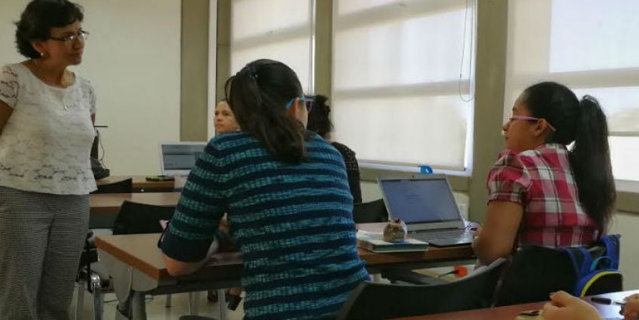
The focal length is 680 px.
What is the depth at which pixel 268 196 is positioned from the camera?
5.26ft

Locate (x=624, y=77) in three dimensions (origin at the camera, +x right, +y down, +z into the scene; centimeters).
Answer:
(163, -44, 353)

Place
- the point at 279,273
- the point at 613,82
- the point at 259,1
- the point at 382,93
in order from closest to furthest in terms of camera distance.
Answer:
1. the point at 279,273
2. the point at 613,82
3. the point at 382,93
4. the point at 259,1

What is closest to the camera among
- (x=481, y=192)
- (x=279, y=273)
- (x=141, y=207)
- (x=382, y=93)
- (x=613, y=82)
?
(x=279, y=273)

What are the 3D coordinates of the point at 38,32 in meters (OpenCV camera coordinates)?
(-0.93, -0.42, 2.32)

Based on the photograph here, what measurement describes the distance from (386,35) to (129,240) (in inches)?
143

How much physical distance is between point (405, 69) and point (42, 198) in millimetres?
3400

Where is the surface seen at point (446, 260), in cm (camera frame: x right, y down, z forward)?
(43, 33, 226)

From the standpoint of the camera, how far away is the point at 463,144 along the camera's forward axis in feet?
15.4

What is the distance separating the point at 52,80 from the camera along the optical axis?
2382 mm

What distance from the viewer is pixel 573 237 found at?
2.05 m

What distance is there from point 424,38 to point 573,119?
2.88 m

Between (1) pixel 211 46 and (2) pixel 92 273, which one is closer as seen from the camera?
(2) pixel 92 273

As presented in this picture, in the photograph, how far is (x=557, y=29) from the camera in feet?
12.9

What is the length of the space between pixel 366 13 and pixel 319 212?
4.21m

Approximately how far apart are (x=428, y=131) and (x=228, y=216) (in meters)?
3.49

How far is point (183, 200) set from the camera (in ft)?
5.39

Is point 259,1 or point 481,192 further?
point 259,1

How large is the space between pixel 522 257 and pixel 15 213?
1.58 metres

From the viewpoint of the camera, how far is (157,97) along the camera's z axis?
8038 millimetres

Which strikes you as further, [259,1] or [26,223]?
[259,1]

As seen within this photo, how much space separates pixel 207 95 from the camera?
832cm

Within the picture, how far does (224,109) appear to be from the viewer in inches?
157
